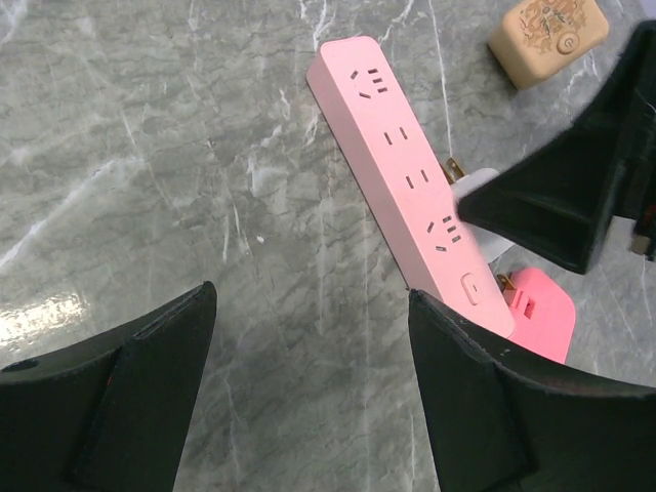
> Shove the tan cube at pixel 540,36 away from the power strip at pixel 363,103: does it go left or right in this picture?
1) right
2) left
1)
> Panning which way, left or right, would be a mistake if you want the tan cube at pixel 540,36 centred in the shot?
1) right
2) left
2)
